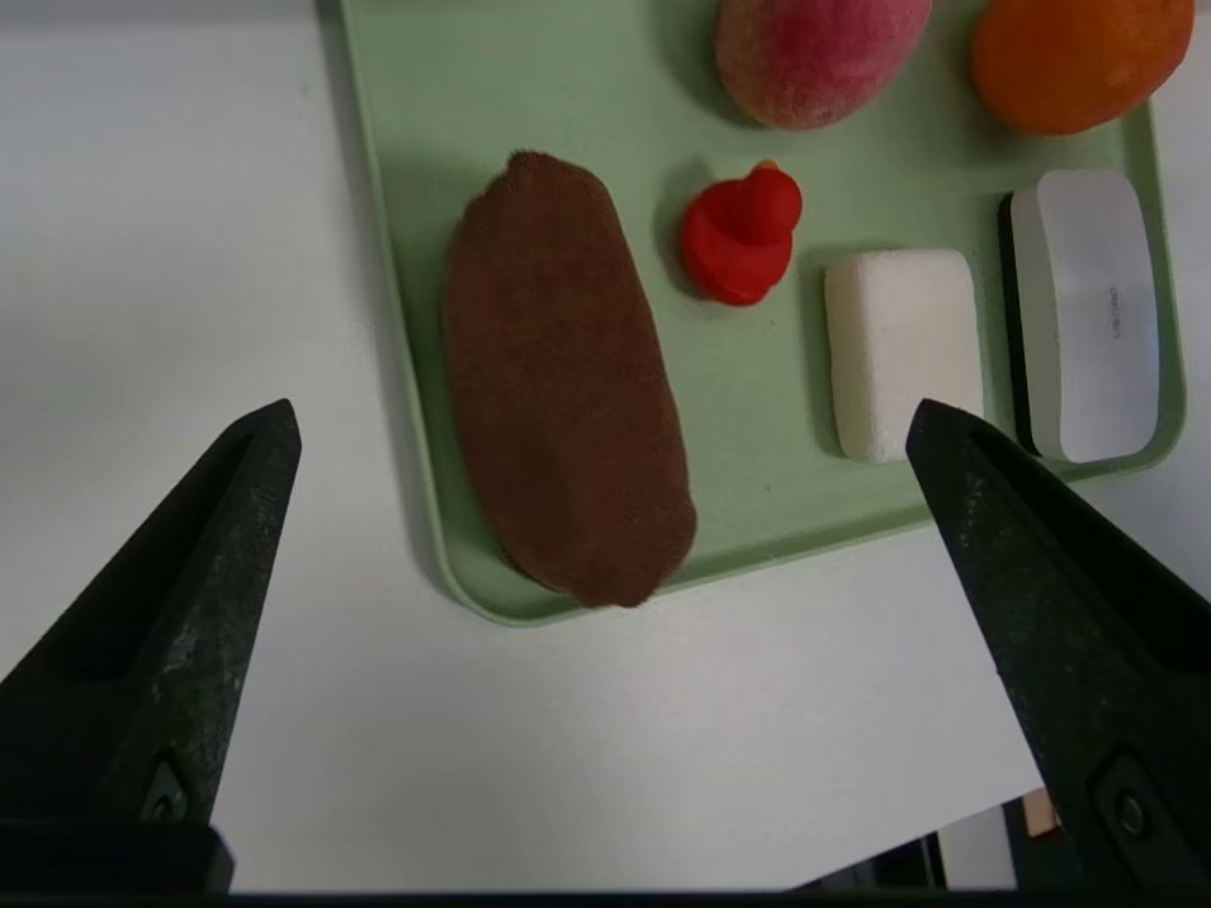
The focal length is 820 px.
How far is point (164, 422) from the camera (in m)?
0.273
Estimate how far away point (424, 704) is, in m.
0.300
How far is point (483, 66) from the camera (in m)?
0.303
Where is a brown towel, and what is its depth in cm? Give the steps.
Location: (557, 377)
Endpoints: (501, 175), (615, 604)
Size in the image = sqrt((615 - 501)^2 + (604 - 175)^2) = 444 px
Real size: about 13.8 cm
Distance = focal length * real size / size in the image = 820 * 13.8 / 444 = 25.5 cm
